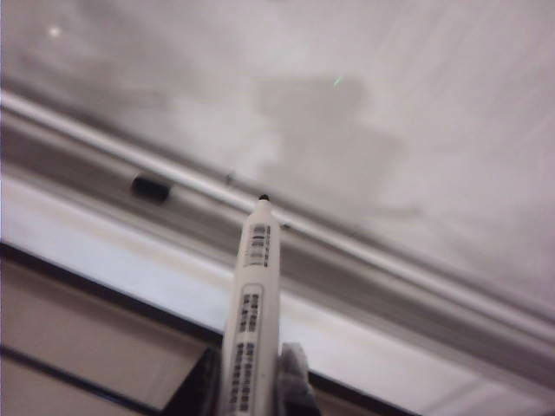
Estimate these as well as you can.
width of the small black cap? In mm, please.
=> I'd estimate 21 millimetres.
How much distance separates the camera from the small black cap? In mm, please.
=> Its depth is about 379 millimetres.
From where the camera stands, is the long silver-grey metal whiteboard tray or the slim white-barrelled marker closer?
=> The slim white-barrelled marker, I think.
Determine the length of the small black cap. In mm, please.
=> I'd put the small black cap at 36 millimetres.
